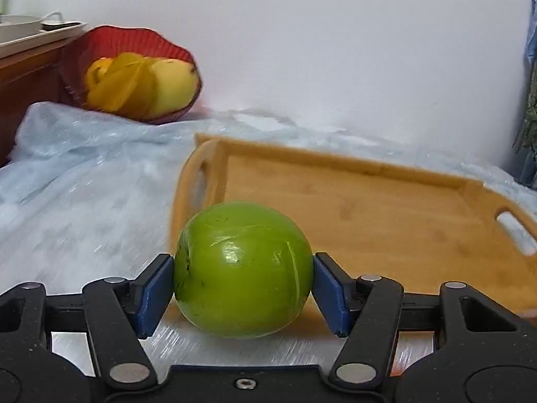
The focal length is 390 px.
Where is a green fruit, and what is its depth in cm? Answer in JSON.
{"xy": [242, 276], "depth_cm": 12.2}
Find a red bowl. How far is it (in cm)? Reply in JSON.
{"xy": [104, 40], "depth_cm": 59.4}
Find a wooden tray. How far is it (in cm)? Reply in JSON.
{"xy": [423, 230], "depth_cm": 35.4}
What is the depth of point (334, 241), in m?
0.319
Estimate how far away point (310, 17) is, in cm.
65.9
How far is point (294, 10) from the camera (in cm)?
65.4
